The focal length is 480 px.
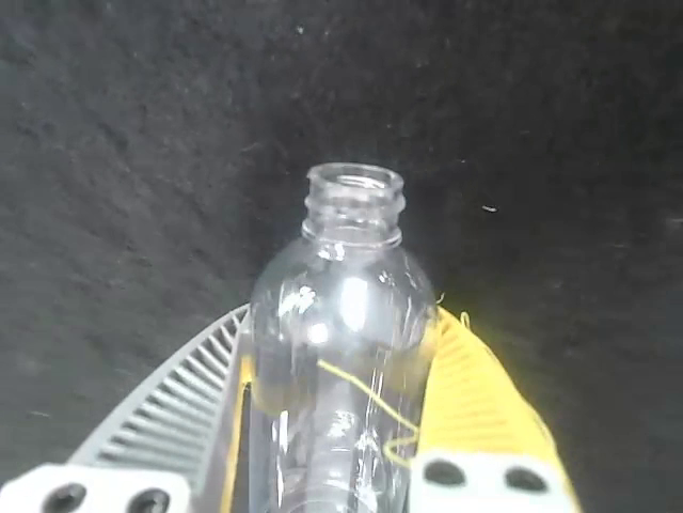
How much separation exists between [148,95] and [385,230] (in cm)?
6.2

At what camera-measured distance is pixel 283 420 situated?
0.11 metres

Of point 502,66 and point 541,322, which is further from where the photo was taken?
point 541,322

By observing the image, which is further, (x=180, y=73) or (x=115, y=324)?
(x=115, y=324)

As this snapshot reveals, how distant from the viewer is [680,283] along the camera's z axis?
0.402 feet

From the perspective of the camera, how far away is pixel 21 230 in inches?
4.95

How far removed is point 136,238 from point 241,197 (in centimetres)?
3.0

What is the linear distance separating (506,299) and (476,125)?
0.05m

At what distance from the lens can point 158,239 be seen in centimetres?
12.4

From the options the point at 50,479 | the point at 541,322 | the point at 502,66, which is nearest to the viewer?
the point at 50,479

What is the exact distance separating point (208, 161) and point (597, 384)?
120 millimetres

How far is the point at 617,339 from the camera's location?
0.426 ft

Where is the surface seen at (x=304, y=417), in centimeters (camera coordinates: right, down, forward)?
(-0.5, 3.6, 10.4)

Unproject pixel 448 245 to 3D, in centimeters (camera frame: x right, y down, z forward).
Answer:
(3.0, -0.1, 12.1)

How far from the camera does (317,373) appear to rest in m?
0.10

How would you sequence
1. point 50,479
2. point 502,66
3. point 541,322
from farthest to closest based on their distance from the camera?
point 541,322 → point 502,66 → point 50,479

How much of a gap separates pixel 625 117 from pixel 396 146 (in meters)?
0.05

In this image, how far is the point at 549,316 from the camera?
0.420ft

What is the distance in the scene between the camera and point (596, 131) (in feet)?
0.36

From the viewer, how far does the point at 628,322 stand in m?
0.13

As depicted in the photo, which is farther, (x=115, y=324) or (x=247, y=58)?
(x=115, y=324)

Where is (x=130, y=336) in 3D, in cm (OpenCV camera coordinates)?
(-5.6, 2.4, 13.7)
